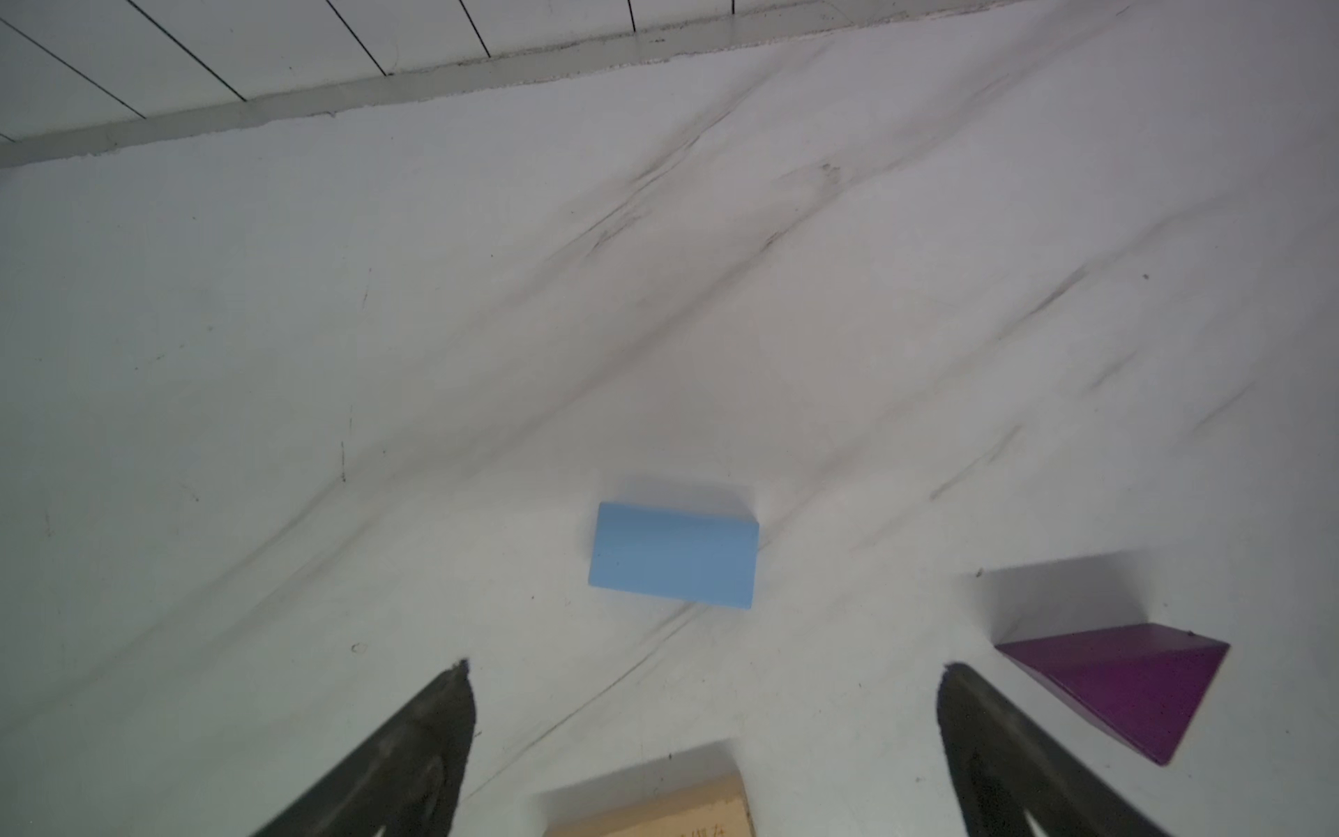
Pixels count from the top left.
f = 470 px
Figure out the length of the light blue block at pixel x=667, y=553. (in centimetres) 5.8cm.
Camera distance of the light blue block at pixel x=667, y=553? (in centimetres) 16.9cm.
